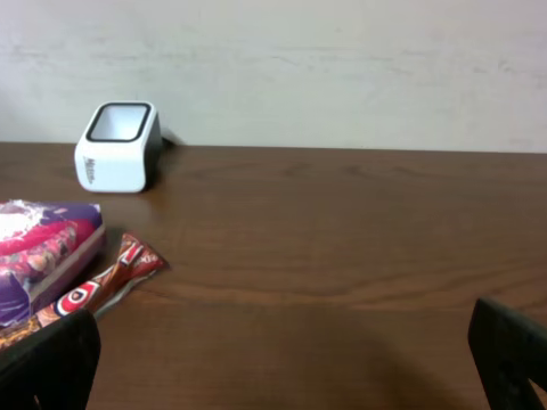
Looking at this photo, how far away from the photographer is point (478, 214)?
0.441 metres

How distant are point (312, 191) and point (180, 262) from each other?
200mm

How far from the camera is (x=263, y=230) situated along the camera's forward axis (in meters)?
0.412

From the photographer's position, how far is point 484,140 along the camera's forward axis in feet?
1.943

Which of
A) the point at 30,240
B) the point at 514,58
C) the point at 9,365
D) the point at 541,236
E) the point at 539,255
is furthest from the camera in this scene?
the point at 514,58

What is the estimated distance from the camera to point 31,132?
61.2 cm

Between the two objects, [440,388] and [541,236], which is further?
[541,236]

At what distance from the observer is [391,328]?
11.73 inches

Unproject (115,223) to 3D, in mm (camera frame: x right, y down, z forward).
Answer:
(-180, 21, 422)

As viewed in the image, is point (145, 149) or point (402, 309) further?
point (145, 149)

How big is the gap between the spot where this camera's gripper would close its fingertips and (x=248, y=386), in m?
0.185

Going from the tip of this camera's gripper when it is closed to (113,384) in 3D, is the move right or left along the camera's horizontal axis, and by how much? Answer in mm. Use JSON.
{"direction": "left", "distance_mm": 112}

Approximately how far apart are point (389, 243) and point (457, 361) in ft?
0.469

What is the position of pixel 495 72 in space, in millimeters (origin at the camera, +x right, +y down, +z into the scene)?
(326, -195, 536)

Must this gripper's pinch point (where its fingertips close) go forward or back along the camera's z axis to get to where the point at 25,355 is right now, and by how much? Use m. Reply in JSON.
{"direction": "back", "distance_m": 0.023}

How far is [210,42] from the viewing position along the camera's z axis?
1.735ft

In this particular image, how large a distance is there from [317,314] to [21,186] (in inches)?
17.19

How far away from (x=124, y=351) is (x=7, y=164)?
428 mm

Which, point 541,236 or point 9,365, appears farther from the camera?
point 541,236

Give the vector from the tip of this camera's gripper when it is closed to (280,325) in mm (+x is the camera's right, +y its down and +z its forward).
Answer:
(6, 63, 205)

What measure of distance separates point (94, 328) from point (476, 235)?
413 millimetres

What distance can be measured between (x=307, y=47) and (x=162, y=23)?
0.207m

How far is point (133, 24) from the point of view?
52.0 cm

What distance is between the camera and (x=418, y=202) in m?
0.466

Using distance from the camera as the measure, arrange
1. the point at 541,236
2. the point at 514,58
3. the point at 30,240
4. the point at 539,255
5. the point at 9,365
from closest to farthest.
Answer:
the point at 9,365 < the point at 30,240 < the point at 539,255 < the point at 541,236 < the point at 514,58

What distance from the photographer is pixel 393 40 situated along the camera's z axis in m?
0.519

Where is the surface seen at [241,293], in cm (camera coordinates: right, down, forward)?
(-2.9, 7.9, 33.1)
